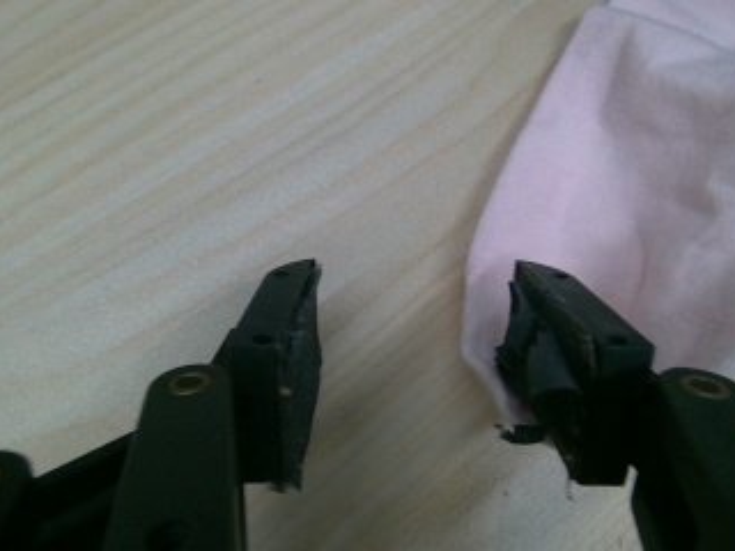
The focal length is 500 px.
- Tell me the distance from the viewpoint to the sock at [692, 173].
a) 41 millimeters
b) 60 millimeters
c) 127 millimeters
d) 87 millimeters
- c
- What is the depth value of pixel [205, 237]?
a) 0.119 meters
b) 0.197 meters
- a
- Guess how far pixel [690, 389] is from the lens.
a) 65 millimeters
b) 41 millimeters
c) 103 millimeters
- a
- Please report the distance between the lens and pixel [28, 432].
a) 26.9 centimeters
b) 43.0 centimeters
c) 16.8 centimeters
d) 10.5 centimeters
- d
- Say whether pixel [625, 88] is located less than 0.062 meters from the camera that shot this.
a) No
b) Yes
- a
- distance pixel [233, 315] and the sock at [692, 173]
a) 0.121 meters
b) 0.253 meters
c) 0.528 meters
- a
